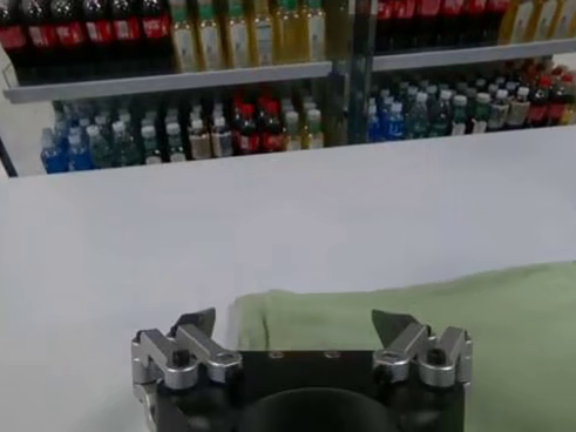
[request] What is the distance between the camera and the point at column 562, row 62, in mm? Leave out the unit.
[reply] 1738
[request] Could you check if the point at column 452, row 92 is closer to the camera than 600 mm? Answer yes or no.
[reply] no
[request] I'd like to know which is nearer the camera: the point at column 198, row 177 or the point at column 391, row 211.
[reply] point at column 391, row 211
